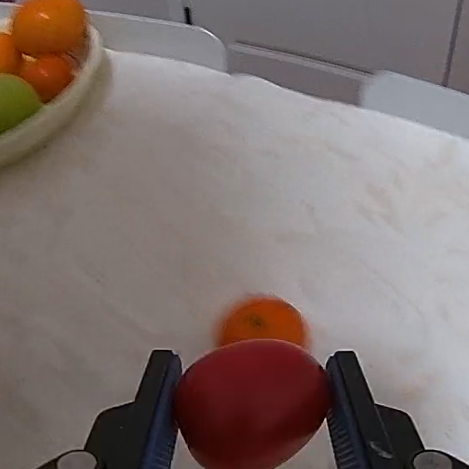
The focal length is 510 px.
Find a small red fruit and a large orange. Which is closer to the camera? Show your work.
Small red fruit: at (249, 401), depth ≈ 10.3 cm
Large orange: at (264, 315), depth ≈ 20.1 cm
Comparison: 10.3 < 20.1
Answer: small red fruit
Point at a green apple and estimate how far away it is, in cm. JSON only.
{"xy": [0, 101], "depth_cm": 27.9}
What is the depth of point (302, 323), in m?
0.205
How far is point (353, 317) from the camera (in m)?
0.229
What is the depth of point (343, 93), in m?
1.341
